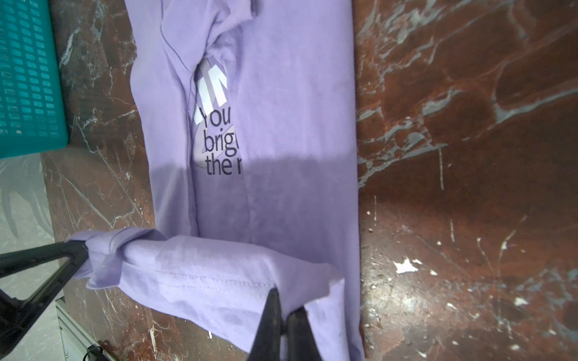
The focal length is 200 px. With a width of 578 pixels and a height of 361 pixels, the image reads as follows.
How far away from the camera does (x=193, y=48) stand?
16.1 cm

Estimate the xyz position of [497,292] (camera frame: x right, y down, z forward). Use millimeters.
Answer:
(116, 55, 109)

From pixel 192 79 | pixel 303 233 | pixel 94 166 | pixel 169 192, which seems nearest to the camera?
pixel 303 233

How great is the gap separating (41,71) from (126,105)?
0.20m

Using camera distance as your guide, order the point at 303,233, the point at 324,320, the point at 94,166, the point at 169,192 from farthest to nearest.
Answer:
the point at 94,166 → the point at 169,192 → the point at 303,233 → the point at 324,320

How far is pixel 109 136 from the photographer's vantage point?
0.948ft

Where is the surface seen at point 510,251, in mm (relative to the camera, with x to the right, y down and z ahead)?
(117, 34, 104)

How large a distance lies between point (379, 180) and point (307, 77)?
79 millimetres

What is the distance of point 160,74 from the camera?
0.19m

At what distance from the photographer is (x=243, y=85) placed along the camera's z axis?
158mm

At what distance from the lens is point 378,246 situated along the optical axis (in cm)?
13.4

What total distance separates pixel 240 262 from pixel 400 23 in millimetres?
150

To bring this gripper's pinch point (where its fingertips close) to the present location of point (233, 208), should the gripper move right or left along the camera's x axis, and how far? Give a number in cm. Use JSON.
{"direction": "left", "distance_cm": 4.3}

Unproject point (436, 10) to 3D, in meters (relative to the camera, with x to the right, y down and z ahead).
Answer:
(0.080, -0.083, 0.106)

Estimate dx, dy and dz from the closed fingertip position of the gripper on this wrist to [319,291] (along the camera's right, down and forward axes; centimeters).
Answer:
(1.8, -0.3, -0.1)

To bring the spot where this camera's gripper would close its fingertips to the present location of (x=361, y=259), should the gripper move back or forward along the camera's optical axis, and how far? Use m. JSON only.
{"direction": "forward", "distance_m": 0.046}

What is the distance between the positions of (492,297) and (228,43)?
224 millimetres

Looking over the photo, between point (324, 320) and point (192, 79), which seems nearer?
point (324, 320)

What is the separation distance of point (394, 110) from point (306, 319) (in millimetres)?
114

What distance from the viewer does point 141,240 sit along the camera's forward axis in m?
0.16

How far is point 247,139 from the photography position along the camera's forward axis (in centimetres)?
16.5

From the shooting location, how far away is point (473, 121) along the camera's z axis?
10.5 centimetres

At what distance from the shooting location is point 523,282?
104 millimetres

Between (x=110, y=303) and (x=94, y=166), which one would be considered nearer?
(x=94, y=166)

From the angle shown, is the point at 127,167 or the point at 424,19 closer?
the point at 424,19

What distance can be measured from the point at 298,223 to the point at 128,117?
255 millimetres

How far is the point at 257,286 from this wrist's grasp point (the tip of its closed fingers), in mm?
13
